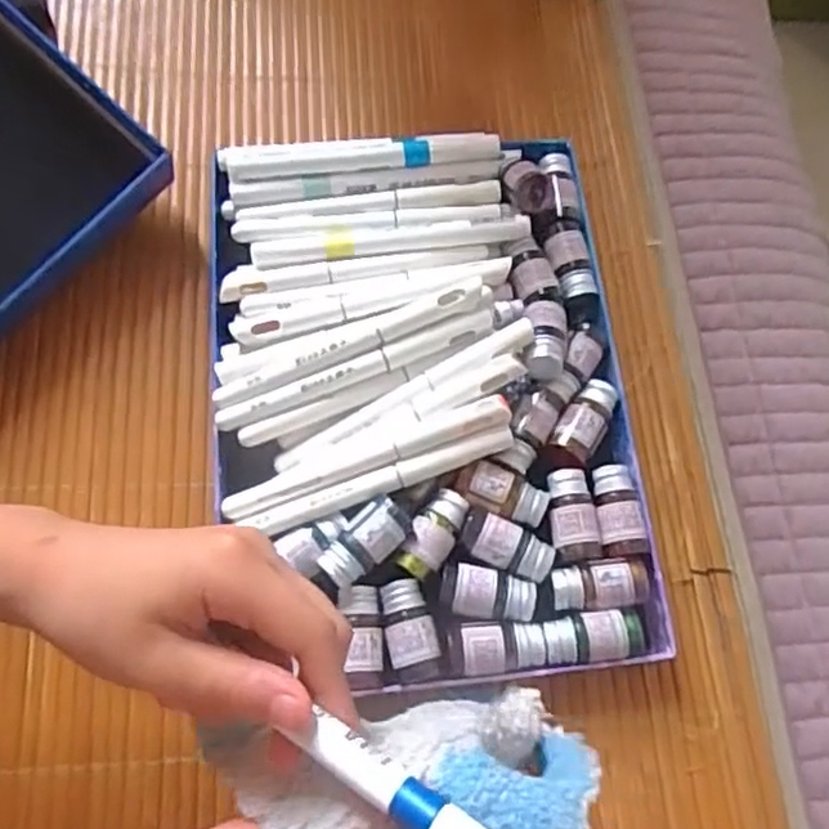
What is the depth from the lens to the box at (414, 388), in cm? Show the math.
Edges: (400, 136), (400, 711)
True span across the line of sight ≈ 27.7 cm
Span in pixels = 711 − 136 = 575 px
Focal length ≈ 800 px
Depth = focal length × true span ÷ span in pixels = 800 × 27.7 ÷ 575 = 38.5 cm
